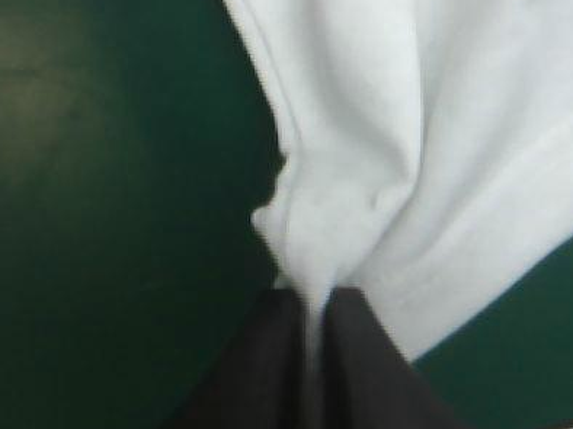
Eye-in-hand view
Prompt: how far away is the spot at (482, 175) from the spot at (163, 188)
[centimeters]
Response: 7 centimeters or so.

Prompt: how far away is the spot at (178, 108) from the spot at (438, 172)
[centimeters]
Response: 5 centimeters or so.

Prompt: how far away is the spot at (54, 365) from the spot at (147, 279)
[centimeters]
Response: 3 centimeters or so.

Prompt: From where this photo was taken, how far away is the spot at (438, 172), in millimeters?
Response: 139 millimeters, roughly.

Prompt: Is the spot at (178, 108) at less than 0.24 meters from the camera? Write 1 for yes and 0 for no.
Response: 1

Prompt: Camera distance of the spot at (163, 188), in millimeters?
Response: Roughly 156 millimeters.

